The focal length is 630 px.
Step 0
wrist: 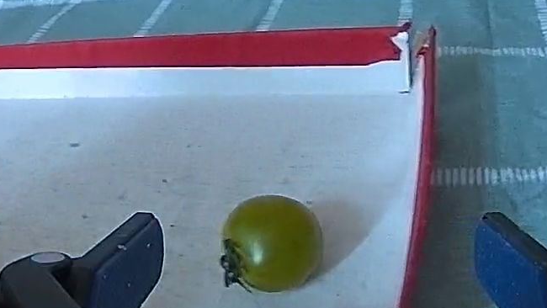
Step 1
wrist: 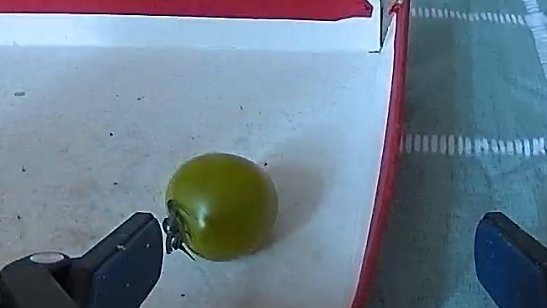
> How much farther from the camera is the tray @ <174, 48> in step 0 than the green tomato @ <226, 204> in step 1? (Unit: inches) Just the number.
5.8
